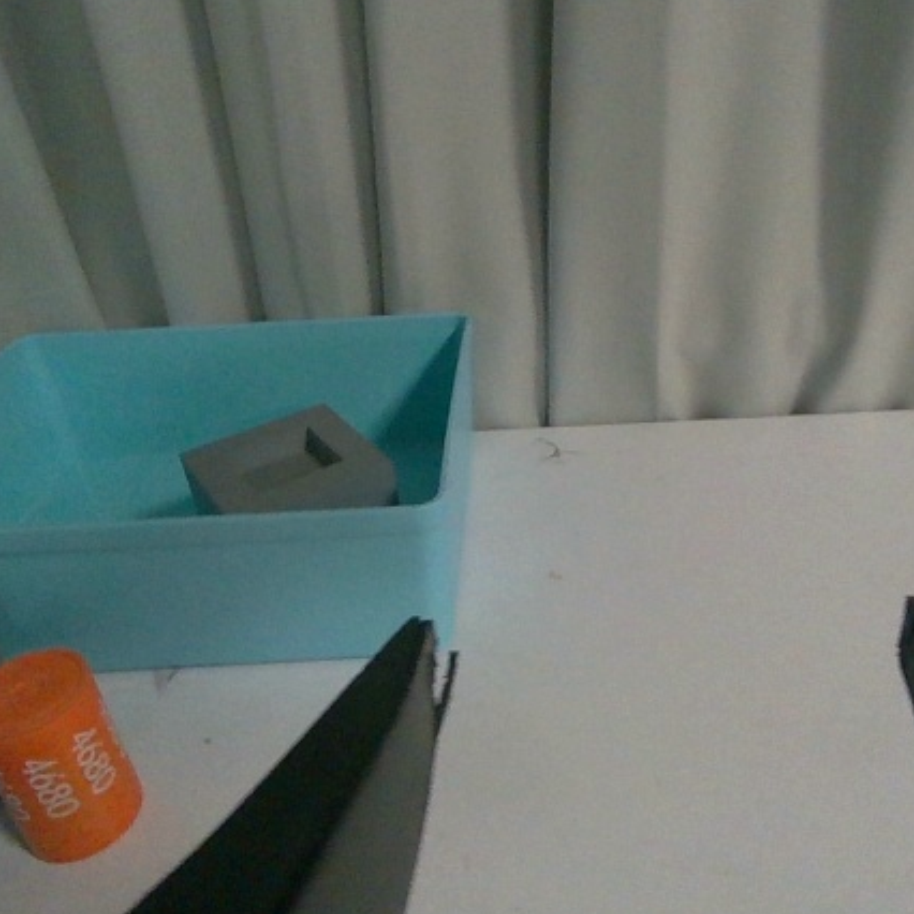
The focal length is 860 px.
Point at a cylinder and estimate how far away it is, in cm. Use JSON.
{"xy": [54, 756], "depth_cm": 33.1}
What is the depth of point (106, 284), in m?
0.59
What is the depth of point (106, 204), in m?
0.56
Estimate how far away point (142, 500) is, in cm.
58.8
